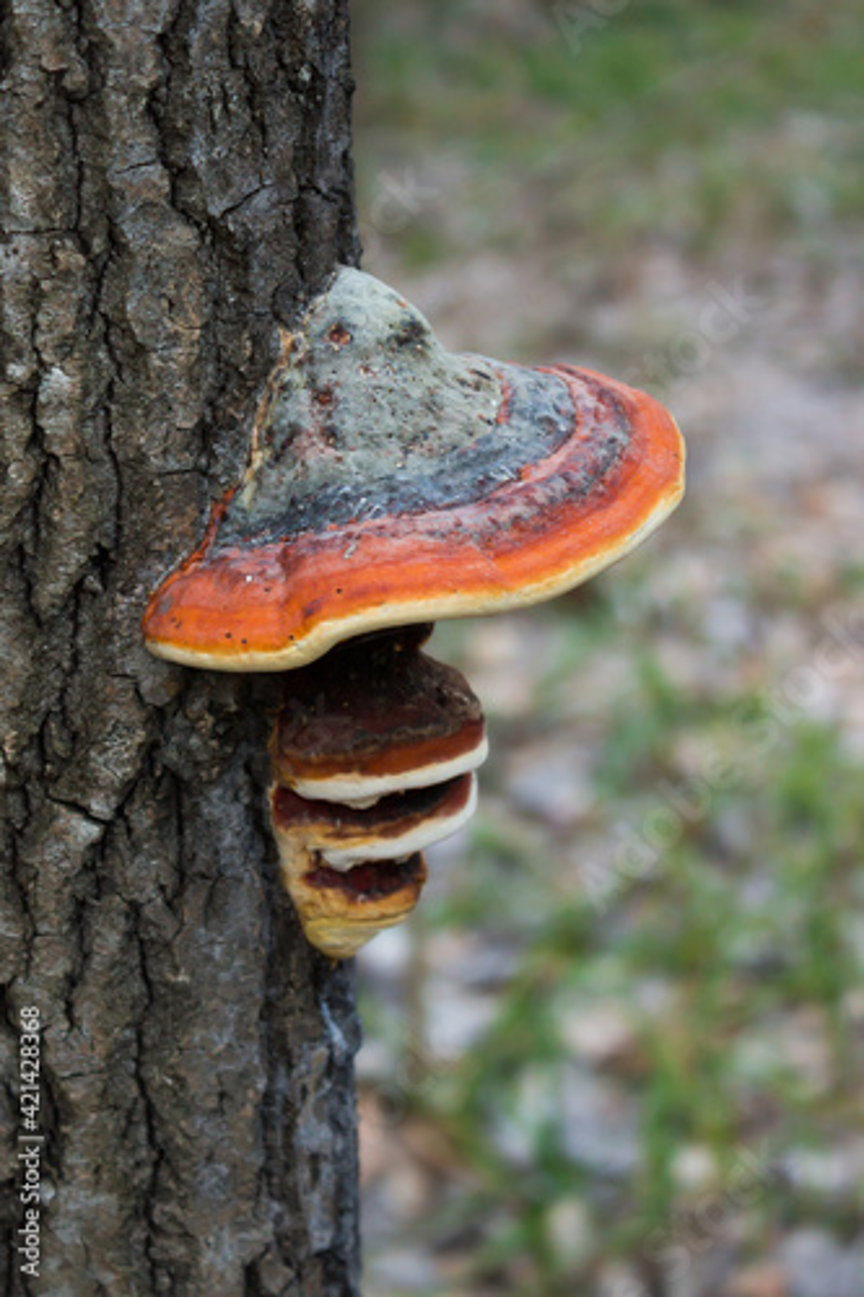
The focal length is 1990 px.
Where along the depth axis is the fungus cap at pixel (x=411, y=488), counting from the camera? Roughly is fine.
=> Around 0.54 meters
